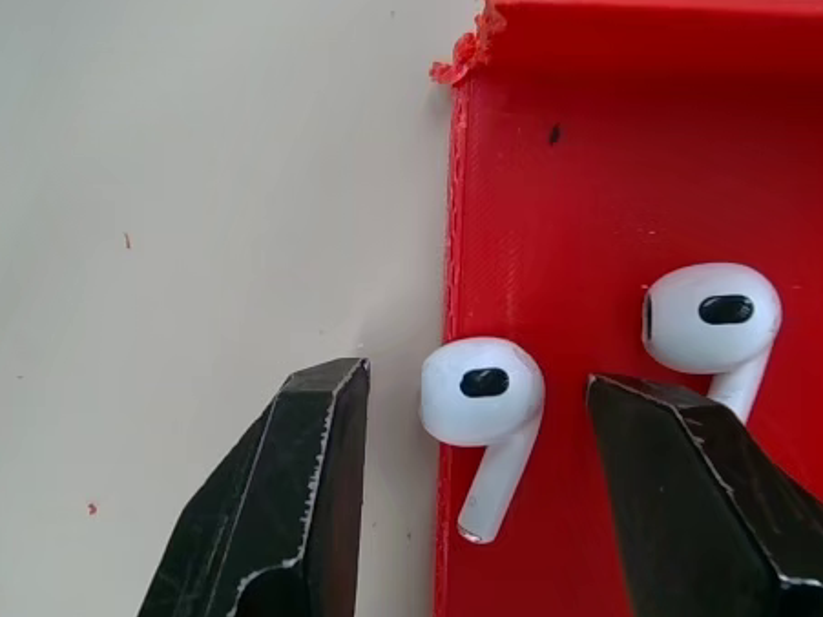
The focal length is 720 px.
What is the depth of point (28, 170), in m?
0.105
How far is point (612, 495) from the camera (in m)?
0.103
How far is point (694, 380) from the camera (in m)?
0.107
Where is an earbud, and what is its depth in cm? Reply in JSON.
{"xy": [482, 391], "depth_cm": 9.7}
